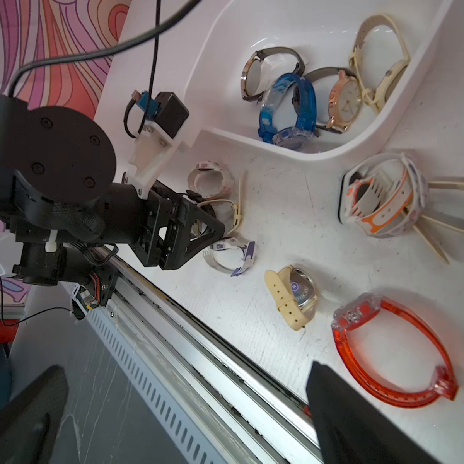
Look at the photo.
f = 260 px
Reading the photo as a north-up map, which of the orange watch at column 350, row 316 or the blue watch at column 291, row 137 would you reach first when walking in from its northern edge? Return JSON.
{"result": "the blue watch"}

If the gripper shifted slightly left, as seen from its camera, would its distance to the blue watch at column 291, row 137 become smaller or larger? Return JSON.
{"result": "larger"}

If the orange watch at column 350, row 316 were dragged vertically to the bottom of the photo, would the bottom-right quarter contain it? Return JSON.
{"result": "yes"}

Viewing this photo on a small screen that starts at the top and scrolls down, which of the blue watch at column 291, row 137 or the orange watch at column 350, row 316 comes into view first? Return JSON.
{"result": "the blue watch"}

